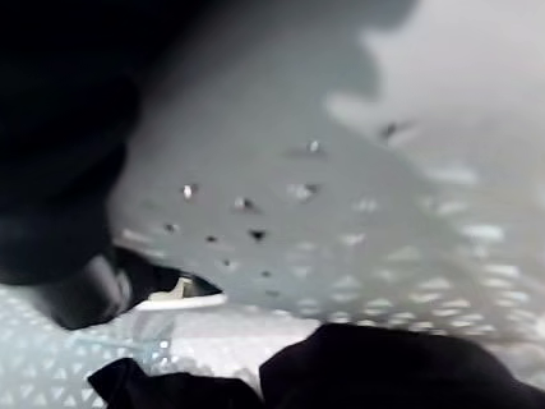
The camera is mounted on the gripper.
So is point [281, 131] further from the camera than 4.8 cm, would you say?
Options: Yes | No
Yes

which is deeper point [236, 134] or point [133, 297]
Options: point [133, 297] | point [236, 134]
point [133, 297]

Work out how far point [515, 408] is from the camera's viewpoint.
Options: 30.3 cm | 21.4 cm | 10.7 cm | 15.1 cm
10.7 cm

Find the depth of point [129, 258].
Options: 5.5 cm | 3.0 cm | 10.1 cm
10.1 cm

